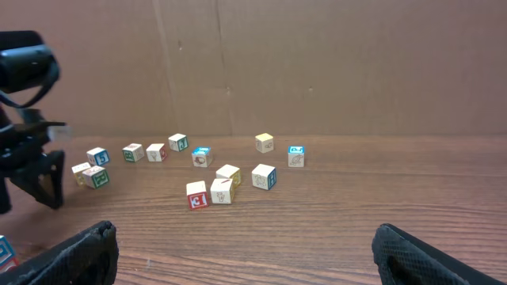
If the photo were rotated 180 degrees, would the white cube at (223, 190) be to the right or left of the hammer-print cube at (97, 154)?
left
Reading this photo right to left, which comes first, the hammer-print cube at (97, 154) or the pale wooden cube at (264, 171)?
the pale wooden cube
